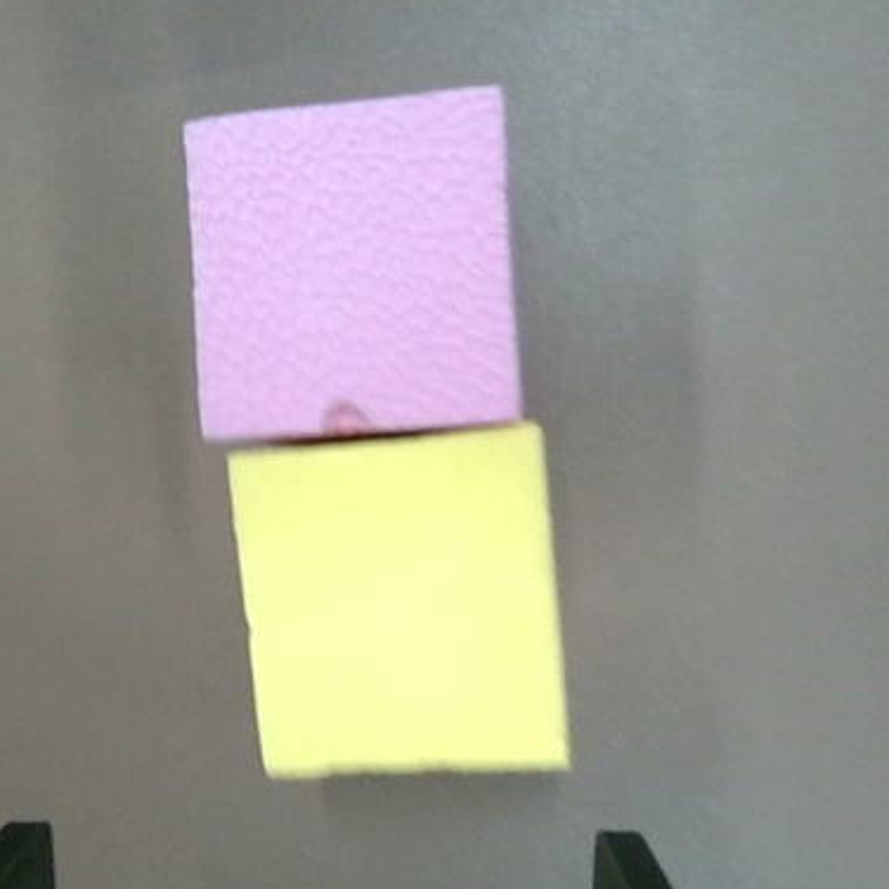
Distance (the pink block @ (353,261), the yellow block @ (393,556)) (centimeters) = 5.5
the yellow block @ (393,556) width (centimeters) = 5.9
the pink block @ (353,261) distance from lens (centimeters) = 16.7
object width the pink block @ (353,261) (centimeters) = 5.8
